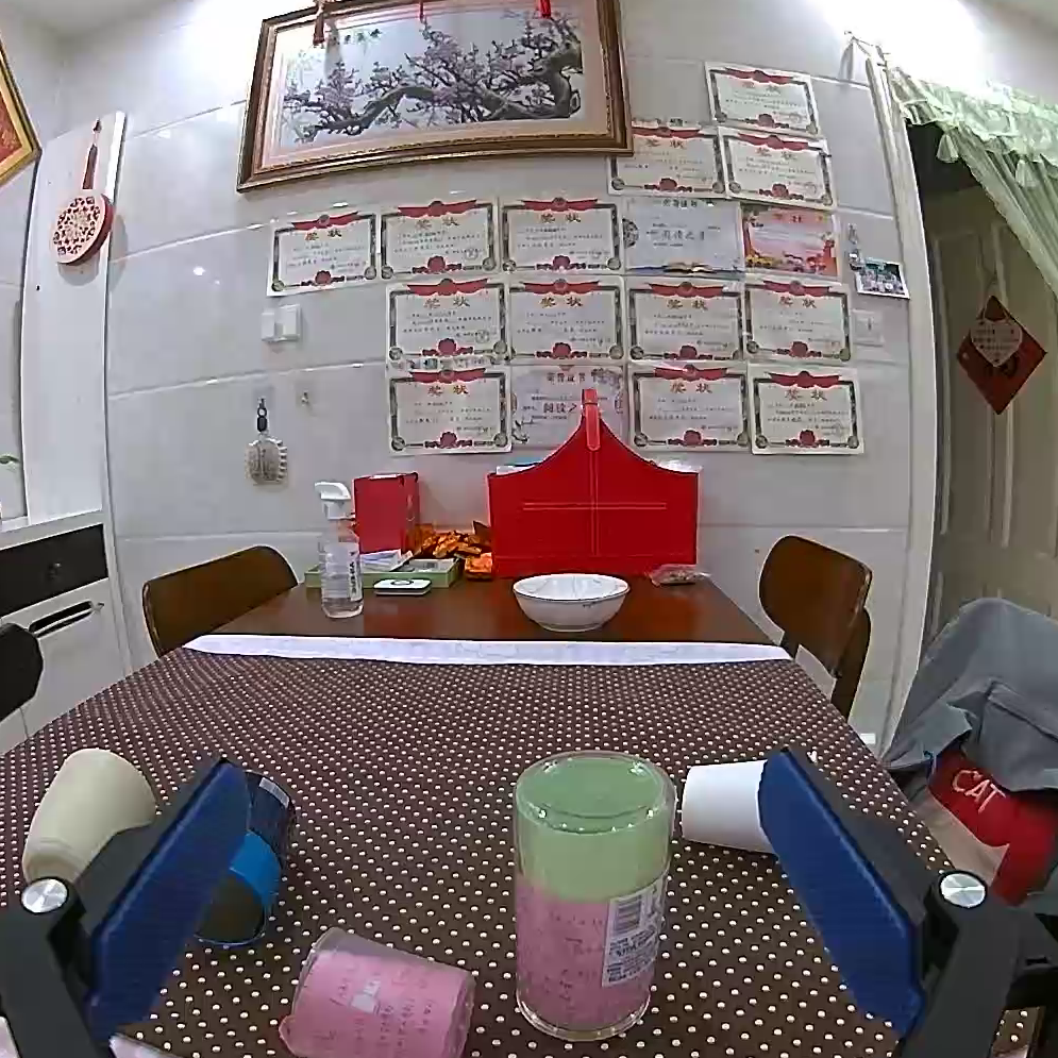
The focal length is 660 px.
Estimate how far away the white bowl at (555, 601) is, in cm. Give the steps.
Actual span ~ 14.6 cm
Opposite edges: (519, 602), (622, 602)
Apparent span = 622 - 519 = 103 px
Distance from the camera = focal length * actual span / apparent span = 660 * 14.6 / 103 = 93.6 cm
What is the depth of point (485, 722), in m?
0.632
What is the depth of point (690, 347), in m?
1.366
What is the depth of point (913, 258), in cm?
125.1
